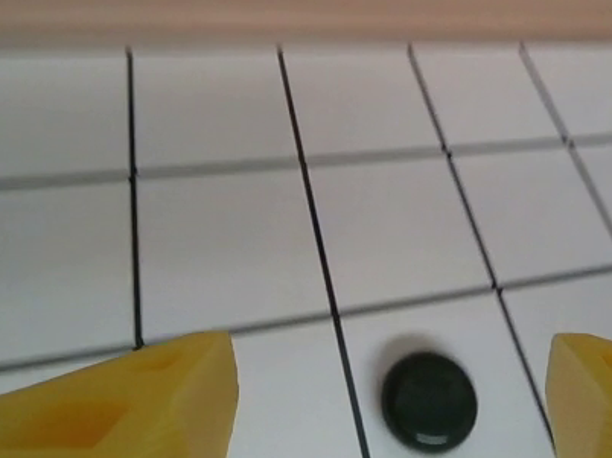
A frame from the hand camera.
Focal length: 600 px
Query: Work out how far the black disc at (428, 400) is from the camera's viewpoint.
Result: 29.4 centimetres
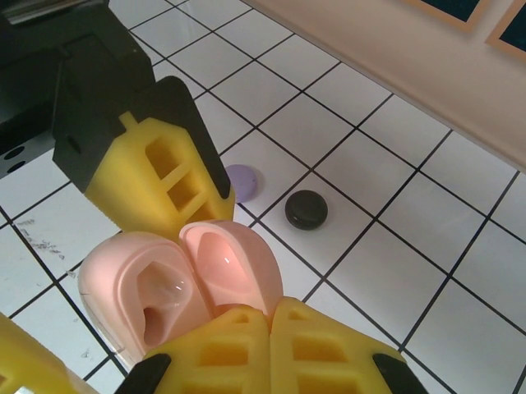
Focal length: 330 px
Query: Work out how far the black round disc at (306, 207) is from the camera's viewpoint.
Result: 37.1 centimetres
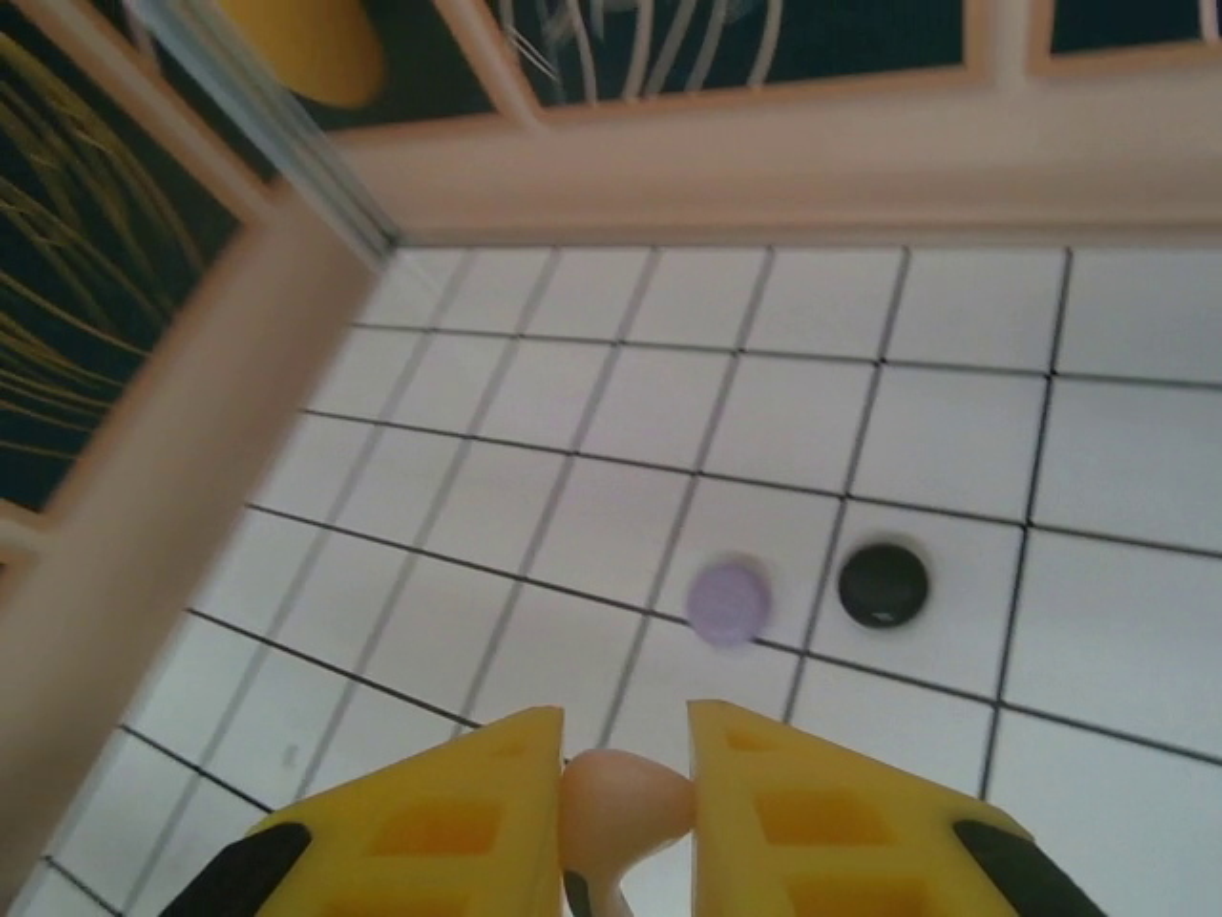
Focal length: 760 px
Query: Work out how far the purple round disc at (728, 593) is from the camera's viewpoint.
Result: 44.3 centimetres
